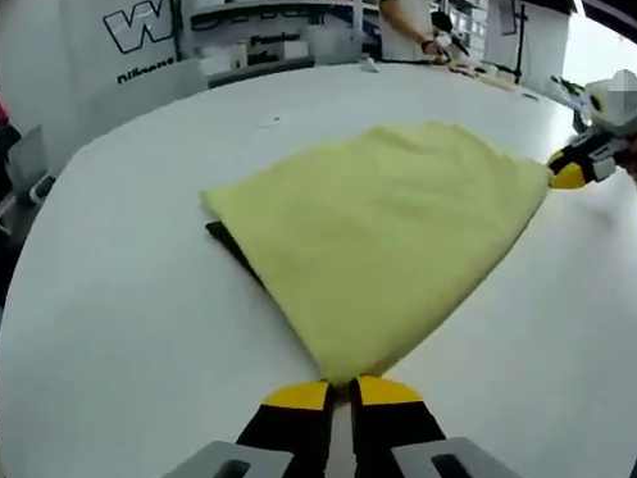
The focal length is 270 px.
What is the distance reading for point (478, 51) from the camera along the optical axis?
10.348 ft

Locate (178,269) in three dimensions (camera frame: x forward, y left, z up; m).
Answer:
(0.182, 0.104, -0.021)

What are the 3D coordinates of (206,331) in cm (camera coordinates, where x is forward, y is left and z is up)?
(14.4, 6.6, -5.3)

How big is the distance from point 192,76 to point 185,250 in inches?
37.83

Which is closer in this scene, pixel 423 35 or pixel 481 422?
pixel 481 422

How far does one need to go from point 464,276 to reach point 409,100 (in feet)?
1.588

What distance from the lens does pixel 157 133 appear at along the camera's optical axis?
1.530 feet

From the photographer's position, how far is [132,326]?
146 millimetres

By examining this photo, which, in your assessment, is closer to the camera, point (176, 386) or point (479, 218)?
point (176, 386)

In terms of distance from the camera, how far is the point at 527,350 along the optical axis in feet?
0.380

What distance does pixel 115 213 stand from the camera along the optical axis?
0.252m

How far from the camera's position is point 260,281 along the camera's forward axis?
171 mm

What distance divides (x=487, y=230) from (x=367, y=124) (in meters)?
0.256

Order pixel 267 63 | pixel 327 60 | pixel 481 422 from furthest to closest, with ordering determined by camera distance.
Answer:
pixel 327 60 → pixel 267 63 → pixel 481 422

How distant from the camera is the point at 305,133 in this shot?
1.157 ft

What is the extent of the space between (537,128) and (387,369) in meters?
0.681

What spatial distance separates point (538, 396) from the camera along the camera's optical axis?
0.306 feet

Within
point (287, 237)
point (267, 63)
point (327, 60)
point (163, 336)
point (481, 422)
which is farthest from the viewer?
point (327, 60)

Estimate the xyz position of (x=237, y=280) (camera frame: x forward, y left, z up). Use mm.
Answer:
(173, 53, -27)

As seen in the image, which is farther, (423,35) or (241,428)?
(423,35)

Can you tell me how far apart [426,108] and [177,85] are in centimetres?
86.9

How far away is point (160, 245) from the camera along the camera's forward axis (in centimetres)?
20.4

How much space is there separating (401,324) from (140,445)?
16.2 cm
